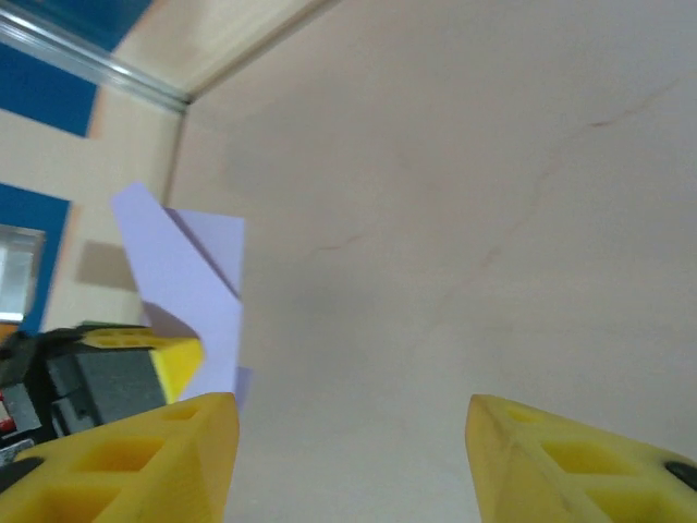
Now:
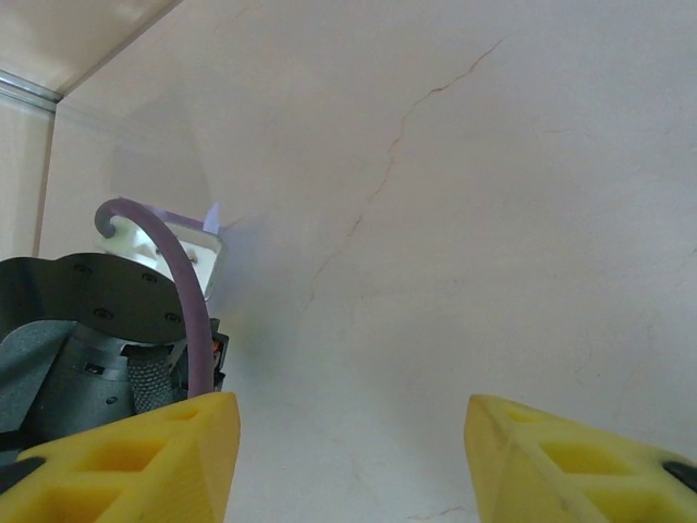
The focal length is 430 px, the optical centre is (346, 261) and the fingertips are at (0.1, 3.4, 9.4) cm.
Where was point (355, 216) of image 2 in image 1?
[492, 246]
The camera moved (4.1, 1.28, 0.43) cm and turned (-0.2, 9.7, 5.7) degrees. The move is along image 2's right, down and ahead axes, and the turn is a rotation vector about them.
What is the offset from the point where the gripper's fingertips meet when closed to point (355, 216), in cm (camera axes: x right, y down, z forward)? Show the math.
Match in image 1: (492, 246)
Lens distortion: small
Without the rotation = (492, 246) rotated by (0.2, -9.7, -5.7) degrees = (412, 235)
Parallax in x = 412 - 355 = 57 px
Pixels from centre = 412 - 346 = 66 px
Depth = (focal length * move right - pixels from centre * move ahead) / parallax = (430 * 4.1 - 66 * 0.43) / 57 = (1763 - 28.38) / 57 = 1734.62 / 57 = 30.4 cm
Right of the camera = (x - centre x) * depth / focal length = (355 - 346) * 30.4 / 430 = 0.6 cm
Down from the camera = (y - centre y) * depth / focal length = (216 - 261) * 30.4 / 430 = -3.2 cm
From the fingertips = (right, down, depth) - fingertips = (0.6, -3.2, 30.4) - (0.1, 3.4, 9.4) = (0.5, -6.6, 21.0) cm
Would closing now pinch that exact spot? no
